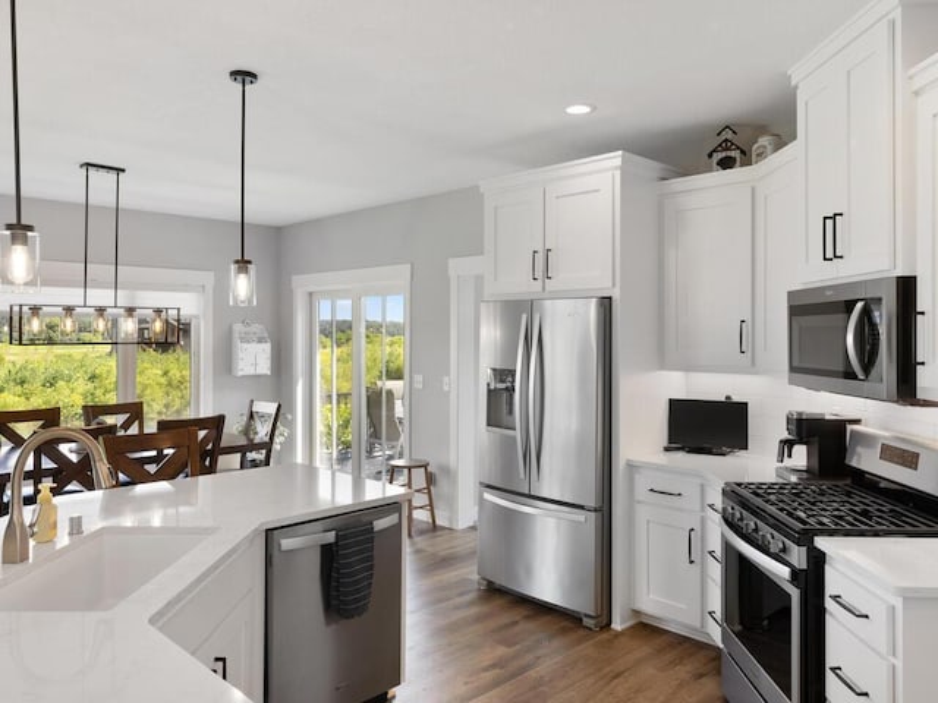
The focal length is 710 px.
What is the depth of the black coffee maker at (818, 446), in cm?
291.4
